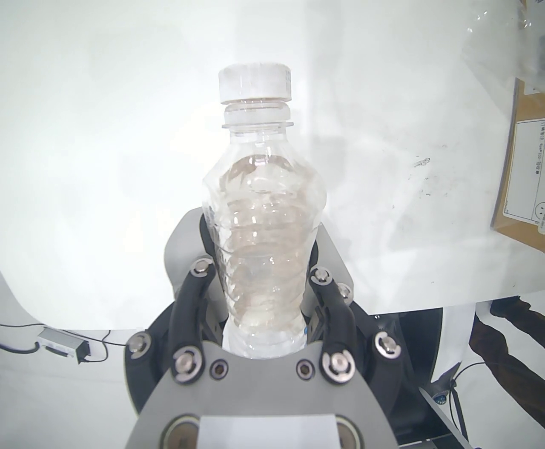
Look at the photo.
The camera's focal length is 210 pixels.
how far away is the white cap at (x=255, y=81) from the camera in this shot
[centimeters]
Maybe 8.2 cm.

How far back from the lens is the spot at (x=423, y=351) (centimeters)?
Estimated at 57.8 cm.

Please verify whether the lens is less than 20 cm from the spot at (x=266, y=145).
yes

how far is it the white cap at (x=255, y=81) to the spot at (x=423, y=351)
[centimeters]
81.8 cm or so.

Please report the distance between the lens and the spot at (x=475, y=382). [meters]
Somewhere near 1.184 m.

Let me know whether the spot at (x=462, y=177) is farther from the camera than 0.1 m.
yes

